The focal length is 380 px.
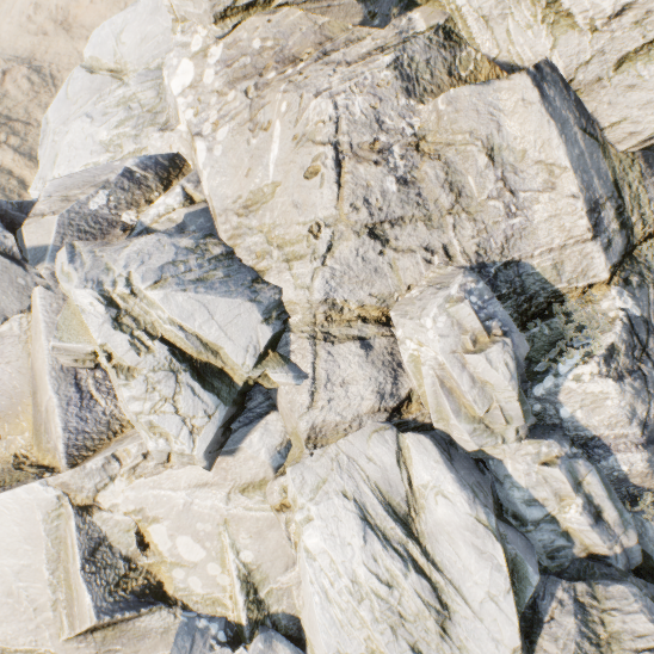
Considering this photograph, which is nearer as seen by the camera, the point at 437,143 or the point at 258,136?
the point at 437,143

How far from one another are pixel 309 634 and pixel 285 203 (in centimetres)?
1061

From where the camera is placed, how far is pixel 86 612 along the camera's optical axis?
9.64 m

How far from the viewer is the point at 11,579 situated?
9.96 meters

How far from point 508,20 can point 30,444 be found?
1631cm

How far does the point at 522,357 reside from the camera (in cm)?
850

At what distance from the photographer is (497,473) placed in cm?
921

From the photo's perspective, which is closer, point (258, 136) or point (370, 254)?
point (370, 254)

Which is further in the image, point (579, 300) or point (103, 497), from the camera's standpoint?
point (103, 497)

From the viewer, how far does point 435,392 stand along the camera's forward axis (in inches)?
346

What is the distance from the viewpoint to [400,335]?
9.11 m

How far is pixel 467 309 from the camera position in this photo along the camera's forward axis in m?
7.95

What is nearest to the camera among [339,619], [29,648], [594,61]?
[339,619]

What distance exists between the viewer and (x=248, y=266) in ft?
33.3

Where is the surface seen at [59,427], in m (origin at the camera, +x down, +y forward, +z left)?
(2.68, 10.24, 7.08)

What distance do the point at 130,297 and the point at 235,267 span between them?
2567mm

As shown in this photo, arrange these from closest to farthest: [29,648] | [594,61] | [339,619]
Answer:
[339,619], [594,61], [29,648]

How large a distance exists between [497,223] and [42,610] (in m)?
15.2

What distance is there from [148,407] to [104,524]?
3.57 m

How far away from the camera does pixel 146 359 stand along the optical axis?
30.2ft

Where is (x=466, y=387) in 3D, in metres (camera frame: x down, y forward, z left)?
(1.31, 8.22, -3.04)

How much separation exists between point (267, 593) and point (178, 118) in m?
13.5

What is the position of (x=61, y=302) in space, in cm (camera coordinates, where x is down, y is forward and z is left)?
(-67, 1075, 733)
